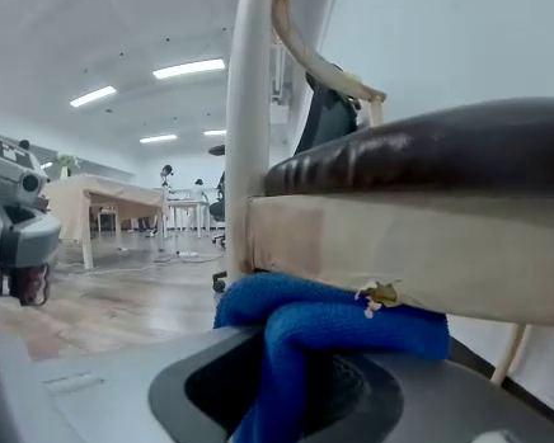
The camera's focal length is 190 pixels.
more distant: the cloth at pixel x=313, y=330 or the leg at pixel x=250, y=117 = leg
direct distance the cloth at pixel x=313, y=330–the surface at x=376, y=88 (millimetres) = 1085
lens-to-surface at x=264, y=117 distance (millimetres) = 111
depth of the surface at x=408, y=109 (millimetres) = 567
